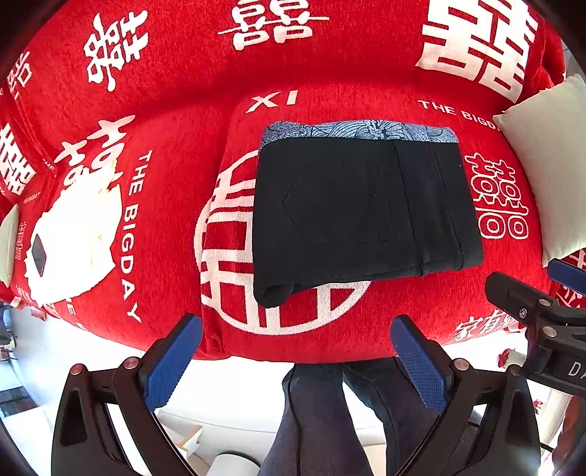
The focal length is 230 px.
- distance from camera to the red sofa seat at (390, 299): 28.0cm
- pixel (445, 215) distance to camera: 22.4cm
- measured depth of pixel (455, 362): 6.2cm
- estimated depth of pixel (169, 87): 32.6cm
- distance camera to pixel (323, 254): 22.1cm
- pixel (410, 100) depth: 34.4cm
- range to pixel (221, 294): 30.7cm
- distance the red sofa seat at (390, 299) to pixel (323, 254): 13.4cm
